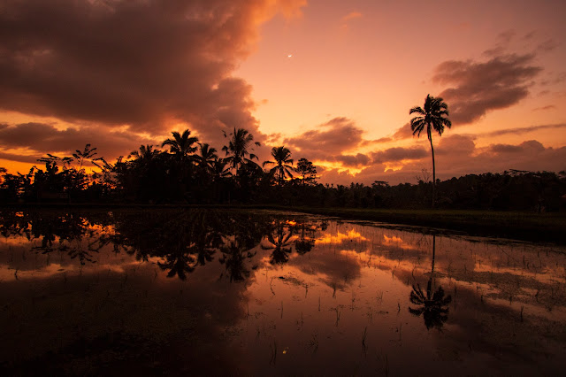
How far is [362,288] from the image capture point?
522 cm

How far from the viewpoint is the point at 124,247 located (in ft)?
27.4

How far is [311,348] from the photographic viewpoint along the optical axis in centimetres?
304

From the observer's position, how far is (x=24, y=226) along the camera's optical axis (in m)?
13.0

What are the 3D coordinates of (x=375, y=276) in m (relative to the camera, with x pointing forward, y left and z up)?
(6.01, -2.06, -1.97)

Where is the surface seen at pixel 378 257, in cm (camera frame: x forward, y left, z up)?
(782, -279, -202)

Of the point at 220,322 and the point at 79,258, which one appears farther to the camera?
the point at 79,258

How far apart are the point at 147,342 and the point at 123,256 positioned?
504cm

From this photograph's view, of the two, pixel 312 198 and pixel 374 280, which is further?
pixel 312 198

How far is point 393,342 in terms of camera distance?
324 centimetres

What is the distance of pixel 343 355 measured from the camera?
2.92 meters

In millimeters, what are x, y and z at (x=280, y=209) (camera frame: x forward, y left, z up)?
(35250, 290, -2724)

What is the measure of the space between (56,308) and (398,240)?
1073cm

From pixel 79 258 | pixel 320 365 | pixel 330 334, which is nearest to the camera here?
pixel 320 365

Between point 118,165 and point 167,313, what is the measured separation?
43012 mm

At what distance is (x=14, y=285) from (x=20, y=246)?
459cm

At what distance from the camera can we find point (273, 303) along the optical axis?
14.3 feet

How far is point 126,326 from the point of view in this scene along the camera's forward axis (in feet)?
11.1

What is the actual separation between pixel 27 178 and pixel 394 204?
183 ft

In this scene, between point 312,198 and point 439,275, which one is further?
point 312,198

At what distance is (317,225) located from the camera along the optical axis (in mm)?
17016

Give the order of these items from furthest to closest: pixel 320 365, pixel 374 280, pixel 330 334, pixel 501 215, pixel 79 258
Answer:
pixel 501 215 → pixel 79 258 → pixel 374 280 → pixel 330 334 → pixel 320 365

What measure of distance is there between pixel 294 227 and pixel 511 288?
34.7 ft
